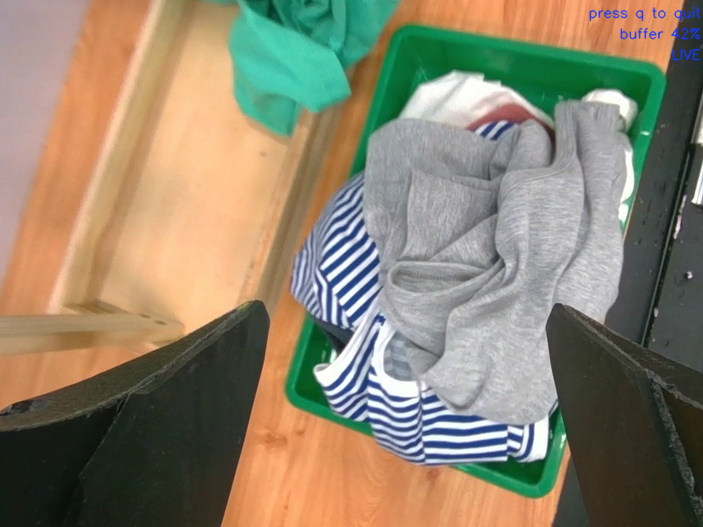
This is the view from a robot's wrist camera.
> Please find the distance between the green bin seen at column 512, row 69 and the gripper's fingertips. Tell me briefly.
The fingertips are 39.1 centimetres from the green bin seen at column 512, row 69.
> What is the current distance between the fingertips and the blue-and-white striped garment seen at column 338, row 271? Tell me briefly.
It's 22.9 centimetres.
